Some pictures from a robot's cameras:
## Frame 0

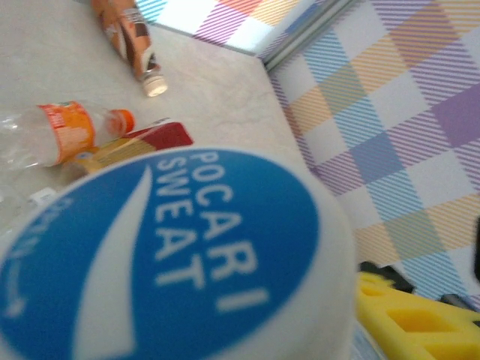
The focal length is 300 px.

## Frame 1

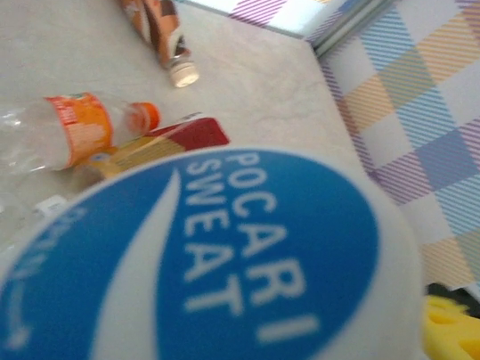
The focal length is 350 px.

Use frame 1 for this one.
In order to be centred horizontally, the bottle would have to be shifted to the right.
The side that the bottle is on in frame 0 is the left.
